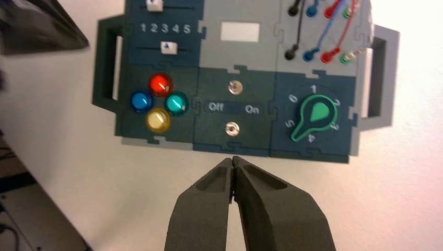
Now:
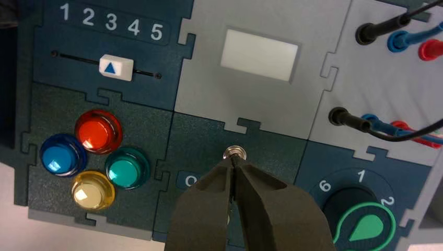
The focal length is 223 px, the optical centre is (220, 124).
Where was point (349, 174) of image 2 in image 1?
[306, 89]
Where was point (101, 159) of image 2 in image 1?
[161, 99]
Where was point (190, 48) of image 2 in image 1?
[204, 34]
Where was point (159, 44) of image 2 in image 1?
[188, 34]
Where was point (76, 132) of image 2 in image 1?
[148, 86]
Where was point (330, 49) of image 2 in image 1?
[276, 21]
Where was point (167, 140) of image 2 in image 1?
[197, 84]
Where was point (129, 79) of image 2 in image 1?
[176, 53]
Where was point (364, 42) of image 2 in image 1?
[292, 14]
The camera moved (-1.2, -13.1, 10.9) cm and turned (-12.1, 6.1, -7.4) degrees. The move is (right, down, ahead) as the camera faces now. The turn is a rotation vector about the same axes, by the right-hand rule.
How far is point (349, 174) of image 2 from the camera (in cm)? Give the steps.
Same point in image 1: (306, 89)
Lens distortion: small
Corrected for the turn = (306, 89) rotated by (12.1, -6.1, 7.4) degrees = (290, 51)
Disparity in y = 51 - 174 = -123 px
Pixels from centre = 51 - 124 = -73 px
Depth = (focal length · move down - pixels from centre · move ahead) / disparity = (223 · (-13.1) - (-73) · 10.9) / (-123) = (-2921.3 - (-795.7)) / (-123) = -2125.6 / (-123) = 17.3 cm
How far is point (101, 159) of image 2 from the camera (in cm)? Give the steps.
Same point in image 1: (161, 99)
Lens distortion: small
Corrected for the turn = (161, 99) rotated by (12.1, -6.1, 7.4) degrees = (138, 38)
Disparity in y = 38 - 159 = -121 px
Pixels from centre = 38 - 124 = -86 px
Depth = (focal length · move down - pixels from centre · move ahead) / disparity = (223 · (-13.1) - (-86) · 10.9) / (-121) = (-2921.3 - (-937.4)) / (-121) = -1983.9 / (-121) = 16.4 cm
